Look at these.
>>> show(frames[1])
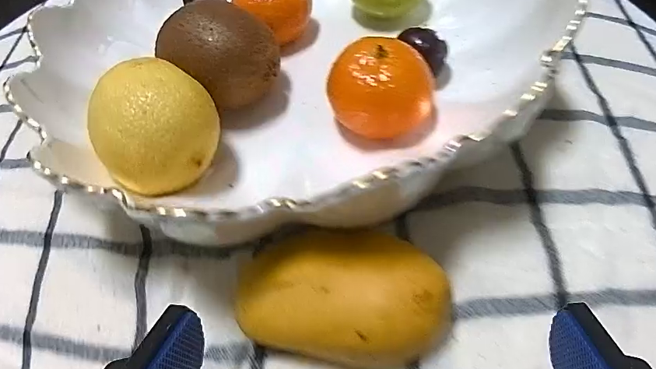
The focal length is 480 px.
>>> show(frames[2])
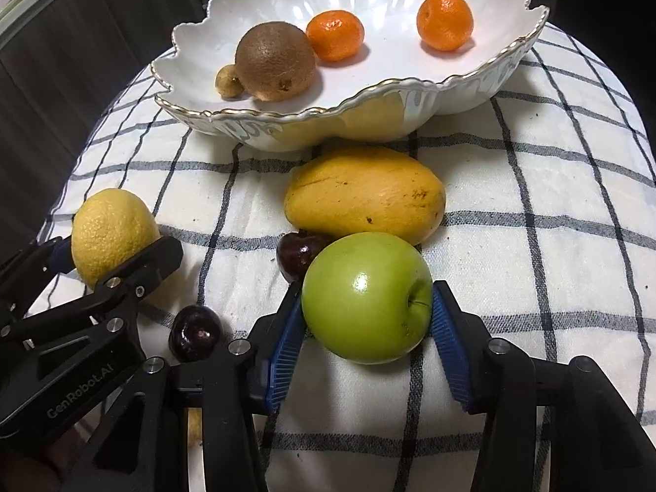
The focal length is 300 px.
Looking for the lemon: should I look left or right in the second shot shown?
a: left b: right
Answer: a
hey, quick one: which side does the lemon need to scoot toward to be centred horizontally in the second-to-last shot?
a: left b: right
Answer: b
